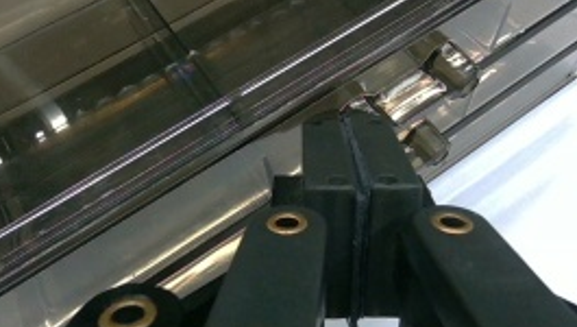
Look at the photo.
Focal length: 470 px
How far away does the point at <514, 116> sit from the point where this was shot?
0.194 m
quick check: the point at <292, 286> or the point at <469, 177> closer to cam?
The point at <292, 286>
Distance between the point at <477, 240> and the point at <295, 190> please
0.035 m
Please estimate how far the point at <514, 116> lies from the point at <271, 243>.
0.159 m
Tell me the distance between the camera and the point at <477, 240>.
0.072 m
